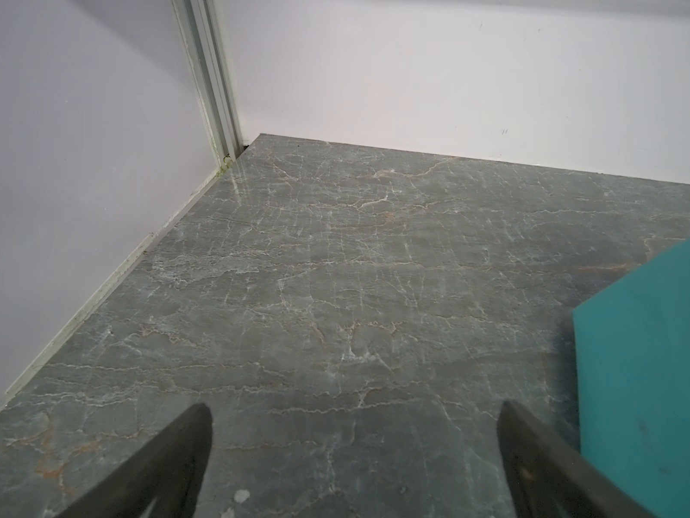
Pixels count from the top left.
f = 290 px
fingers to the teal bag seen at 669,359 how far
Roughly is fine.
That's about 15 cm.
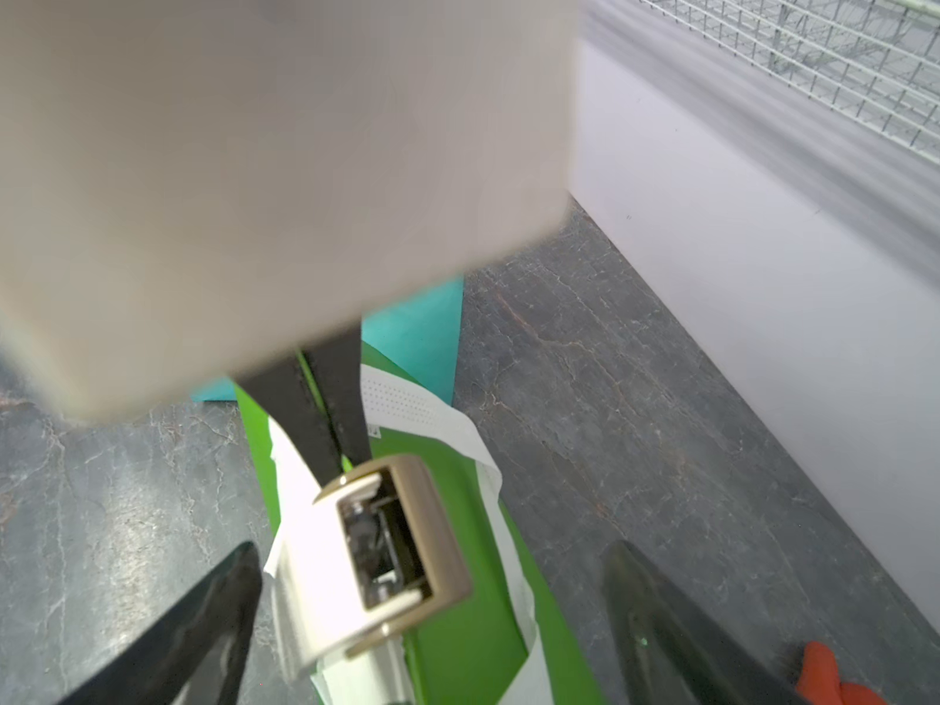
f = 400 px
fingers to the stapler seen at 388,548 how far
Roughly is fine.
That's about 3 cm.
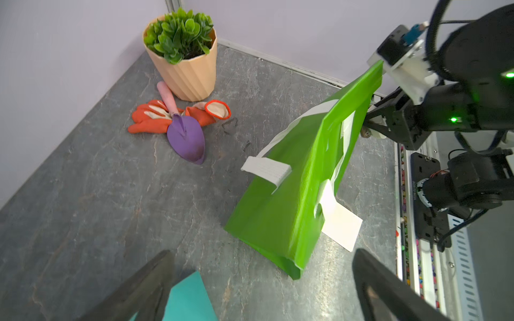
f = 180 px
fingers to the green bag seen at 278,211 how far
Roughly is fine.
That's about 7 cm.
